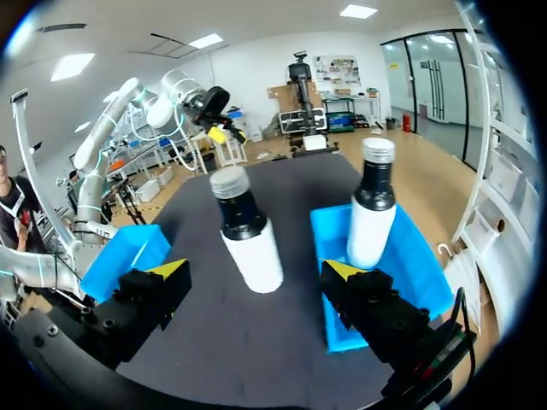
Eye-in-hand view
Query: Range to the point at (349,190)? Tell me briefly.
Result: Looks like 447 mm.
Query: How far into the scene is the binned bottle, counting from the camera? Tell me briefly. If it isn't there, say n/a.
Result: Depth: 201 mm.
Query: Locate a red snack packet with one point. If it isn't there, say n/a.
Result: n/a
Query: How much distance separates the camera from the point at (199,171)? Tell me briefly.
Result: Estimated at 2962 mm.
